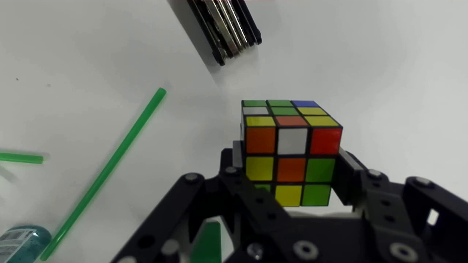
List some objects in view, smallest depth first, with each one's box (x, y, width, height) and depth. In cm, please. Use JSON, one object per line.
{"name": "green plastic object", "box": [305, 159, 30, 25], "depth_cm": 15.0}
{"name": "green plastic object", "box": [301, 184, 30, 22], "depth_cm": 15.6}
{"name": "green plastic object", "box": [271, 107, 28, 9], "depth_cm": 16.5}
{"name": "green plastic object", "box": [268, 100, 25, 7], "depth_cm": 18.3}
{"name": "green plastic object", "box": [244, 100, 23, 7], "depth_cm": 18.3}
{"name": "green straw", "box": [0, 153, 44, 11], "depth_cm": 25.9}
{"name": "teal bottle", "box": [0, 225, 52, 38], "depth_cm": 26.2}

